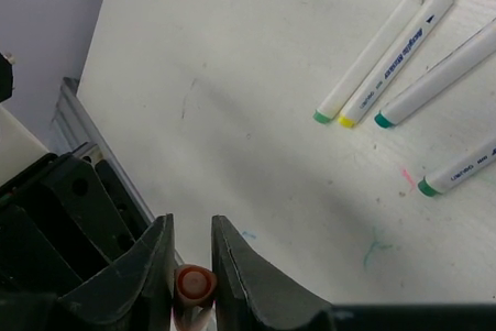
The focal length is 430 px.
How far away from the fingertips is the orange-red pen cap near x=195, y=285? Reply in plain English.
The distance from the fingertips to the orange-red pen cap near x=195, y=285 is 40 millimeters.

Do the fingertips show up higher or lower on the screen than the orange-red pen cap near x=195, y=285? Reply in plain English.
The fingertips are higher in the image.

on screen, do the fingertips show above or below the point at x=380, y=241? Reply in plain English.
In the photo, the fingertips are above the point at x=380, y=241.

